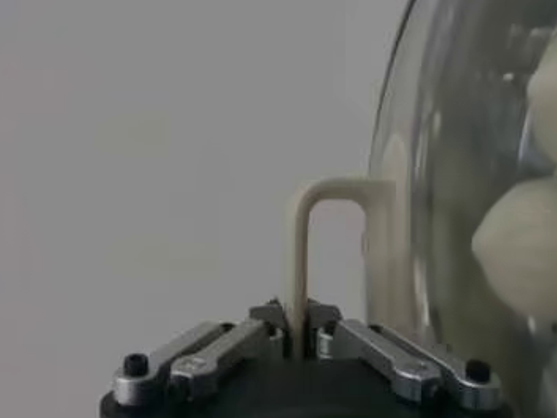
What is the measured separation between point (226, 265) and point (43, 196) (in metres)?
0.195

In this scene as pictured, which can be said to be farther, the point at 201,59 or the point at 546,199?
the point at 201,59

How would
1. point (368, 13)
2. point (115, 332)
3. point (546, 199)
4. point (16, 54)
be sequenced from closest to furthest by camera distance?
point (546, 199) → point (115, 332) → point (16, 54) → point (368, 13)

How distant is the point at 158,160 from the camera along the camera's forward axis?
1.736 ft

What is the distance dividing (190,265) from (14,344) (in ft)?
0.579

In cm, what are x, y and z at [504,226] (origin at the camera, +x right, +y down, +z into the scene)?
(11.7, 0.9, 27.1)

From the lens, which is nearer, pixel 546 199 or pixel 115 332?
pixel 546 199

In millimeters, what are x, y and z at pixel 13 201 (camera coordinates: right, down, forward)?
(-263, -8, 509)

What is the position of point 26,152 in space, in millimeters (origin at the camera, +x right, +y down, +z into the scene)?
(-256, -58, 519)

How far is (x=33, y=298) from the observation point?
1.622ft

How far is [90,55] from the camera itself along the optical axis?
1.791 feet

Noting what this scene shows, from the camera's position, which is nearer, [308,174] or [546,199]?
[546,199]

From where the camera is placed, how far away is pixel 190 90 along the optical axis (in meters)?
0.546

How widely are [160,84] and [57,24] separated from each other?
0.132 meters

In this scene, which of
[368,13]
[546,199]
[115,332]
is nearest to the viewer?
[546,199]

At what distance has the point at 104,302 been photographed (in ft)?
1.638

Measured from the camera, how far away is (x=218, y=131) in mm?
540

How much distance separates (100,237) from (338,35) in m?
0.334

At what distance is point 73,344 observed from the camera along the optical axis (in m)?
0.490

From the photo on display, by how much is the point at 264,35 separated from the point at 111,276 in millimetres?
302

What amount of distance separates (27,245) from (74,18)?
0.249 metres

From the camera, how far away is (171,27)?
559 millimetres

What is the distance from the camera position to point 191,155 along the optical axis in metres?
0.533
